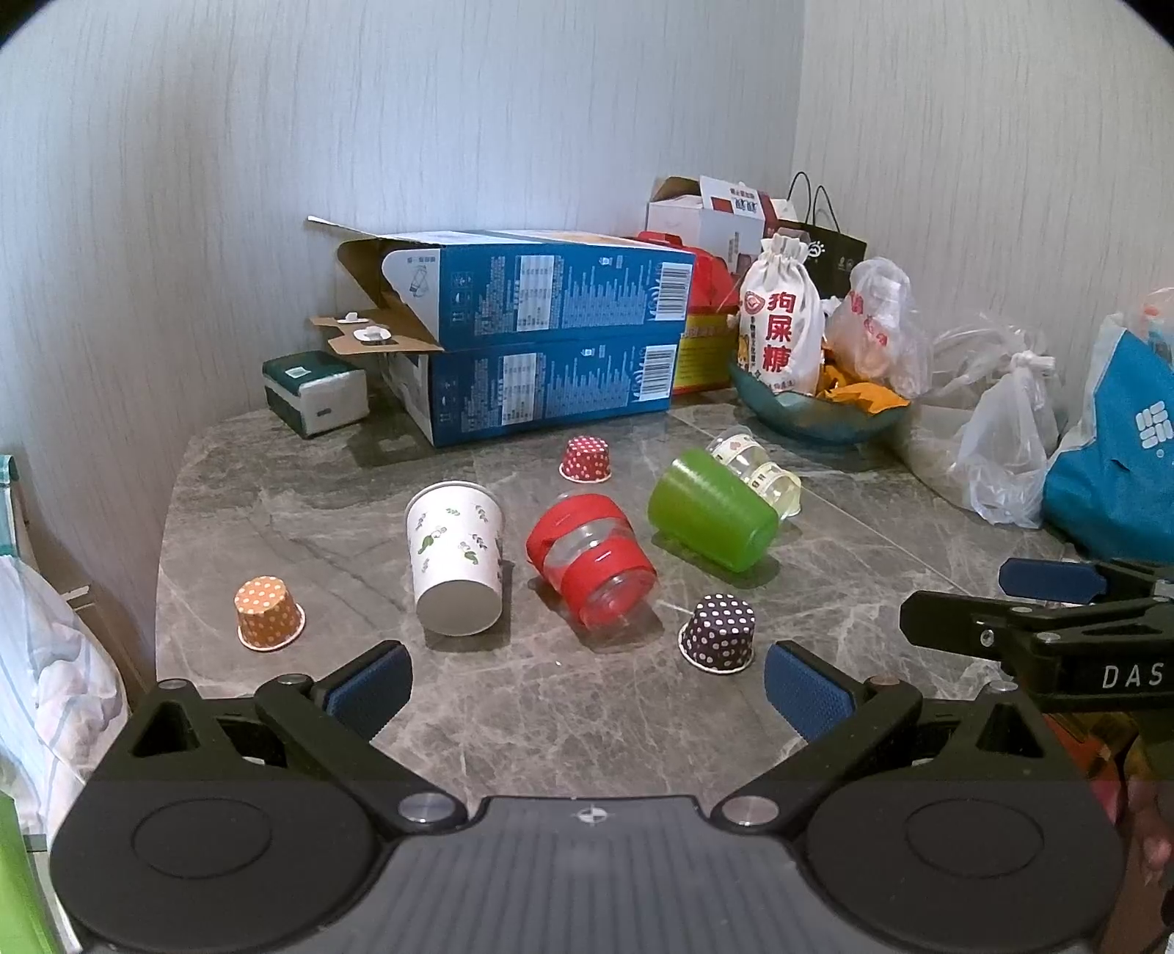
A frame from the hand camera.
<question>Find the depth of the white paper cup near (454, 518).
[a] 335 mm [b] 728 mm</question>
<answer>a</answer>
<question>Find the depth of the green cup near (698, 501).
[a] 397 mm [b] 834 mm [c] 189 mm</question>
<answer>a</answer>
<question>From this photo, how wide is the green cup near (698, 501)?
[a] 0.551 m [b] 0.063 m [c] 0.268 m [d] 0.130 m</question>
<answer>b</answer>
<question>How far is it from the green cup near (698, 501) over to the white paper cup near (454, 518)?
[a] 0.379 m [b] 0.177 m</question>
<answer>b</answer>
